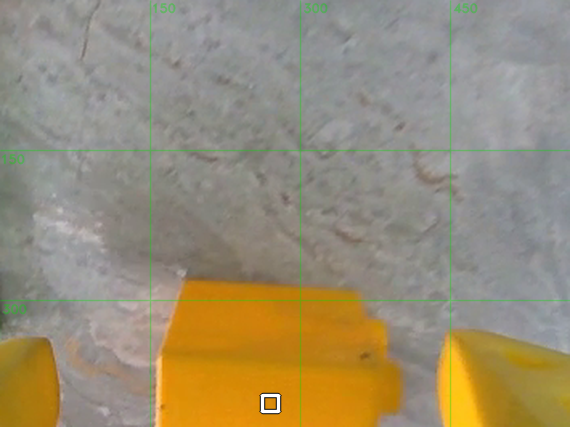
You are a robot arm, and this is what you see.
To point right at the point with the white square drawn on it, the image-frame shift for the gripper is down.
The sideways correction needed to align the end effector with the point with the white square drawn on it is 0.4 centimetres to the right.
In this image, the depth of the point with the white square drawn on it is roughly 10.7 centimetres.
